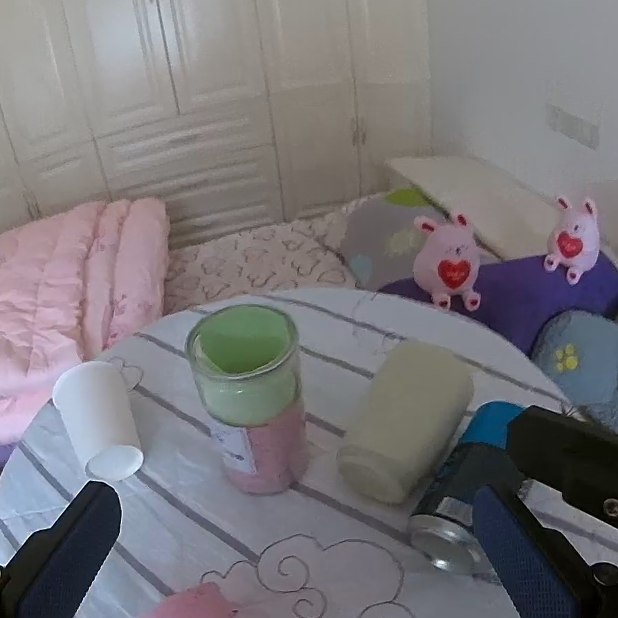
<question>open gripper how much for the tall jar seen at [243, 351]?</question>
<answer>I'd say 2.4 in.</answer>
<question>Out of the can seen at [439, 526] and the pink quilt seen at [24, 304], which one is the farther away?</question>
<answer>The pink quilt is more distant.</answer>
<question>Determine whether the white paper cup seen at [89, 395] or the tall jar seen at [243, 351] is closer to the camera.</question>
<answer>The tall jar is closest.</answer>
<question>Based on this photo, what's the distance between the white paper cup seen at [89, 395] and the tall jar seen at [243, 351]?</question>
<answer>Just about 6.0 in.</answer>
